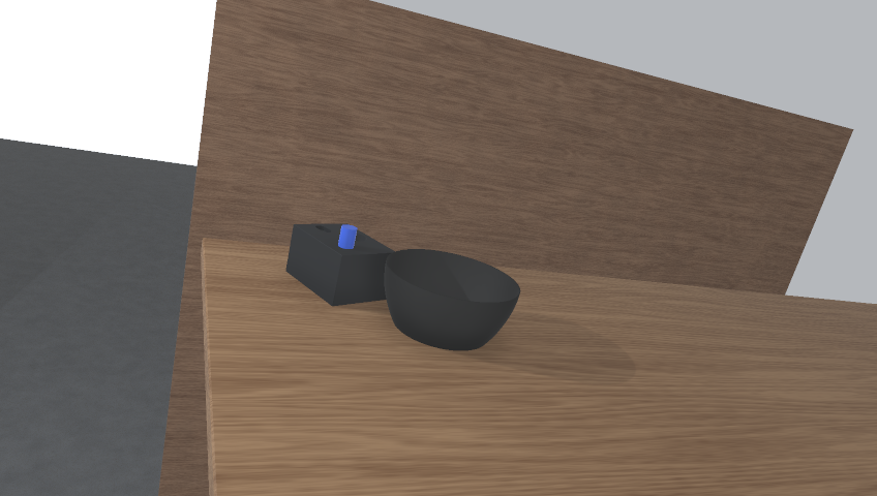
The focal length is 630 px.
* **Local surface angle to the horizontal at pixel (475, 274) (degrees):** 81
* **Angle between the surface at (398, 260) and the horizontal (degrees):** 84
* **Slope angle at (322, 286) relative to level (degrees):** 90
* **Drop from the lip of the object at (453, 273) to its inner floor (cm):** 8.2
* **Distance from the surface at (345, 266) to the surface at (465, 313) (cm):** 19.3
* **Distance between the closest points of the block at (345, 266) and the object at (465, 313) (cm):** 0.8
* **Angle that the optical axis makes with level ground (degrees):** 16
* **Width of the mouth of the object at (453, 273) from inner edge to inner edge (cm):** 19.1
